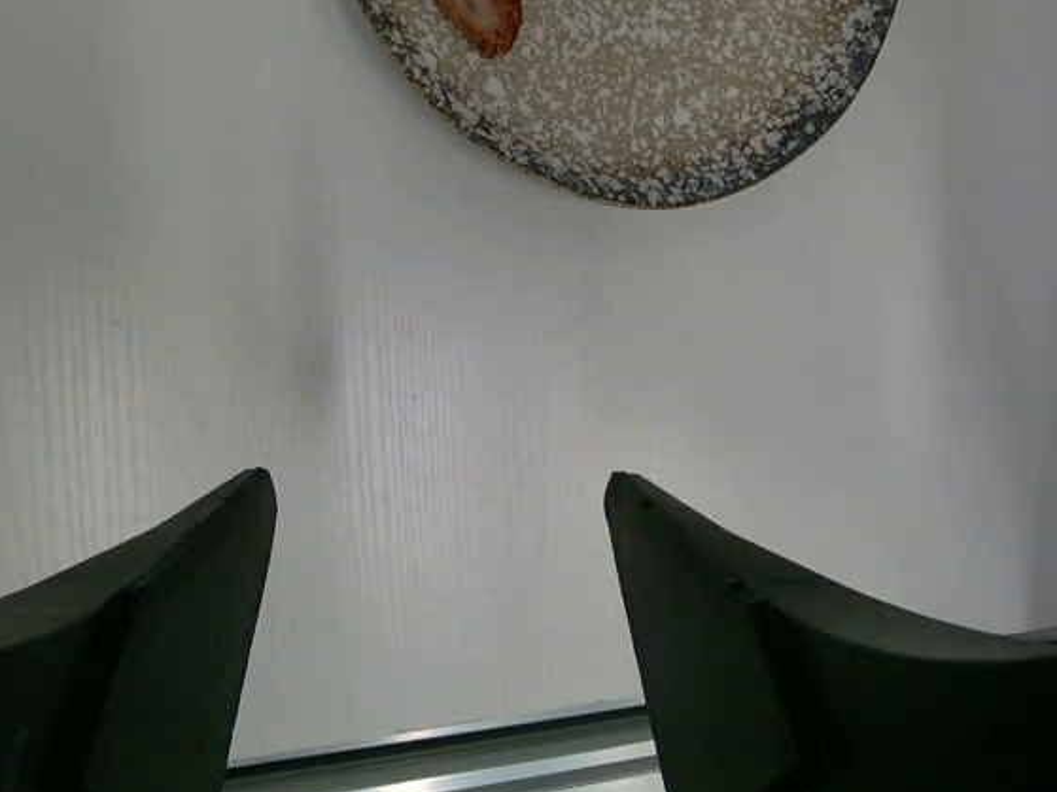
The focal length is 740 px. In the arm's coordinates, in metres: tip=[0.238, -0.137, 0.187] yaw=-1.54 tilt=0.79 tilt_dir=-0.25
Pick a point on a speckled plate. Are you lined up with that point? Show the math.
Speckled plate: pixel (675, 68)
Where the gripper would land if lowered straight down: (339, 396)
Error right in the image ≈ 0.151 m
Error up in the image ≈ 0.147 m
Image right, in the arm's axes = (cos(yaw), sin(yaw)) = (cos(-1.54), sin(-1.54)) = (0.031, -1.000)
Image up, in the arm's axes = (-sin(yaw), cos(yaw)) = (1.000, 0.031)
Move = error right × image right + error up × image up = 0.151 × (0.031, -1.000) + 0.147 × (1.000, 0.031) = (0.152, -0.146) m
Goal = tip + move = (0.238, -0.137) + (0.152, -0.146) = (0.390, -0.283) m
Length of the move = √(0.152² + (-0.146)²) = 0.211 m
Lined up (within 0.02 m)? 0.211 ≥ 0.02, so no
